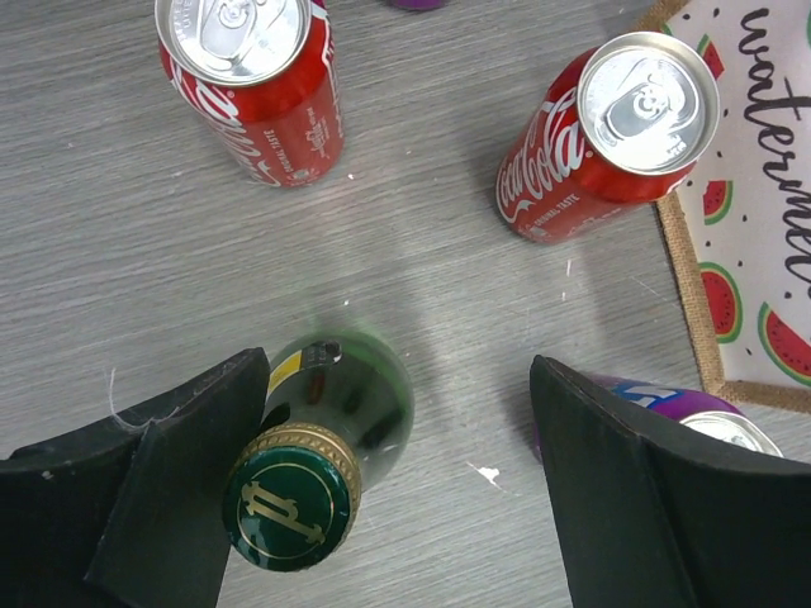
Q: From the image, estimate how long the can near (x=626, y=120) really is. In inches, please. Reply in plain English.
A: Based on the photo, the length of the can near (x=626, y=120) is estimated at 5 in.
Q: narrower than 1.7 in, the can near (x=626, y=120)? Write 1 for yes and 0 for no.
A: 0
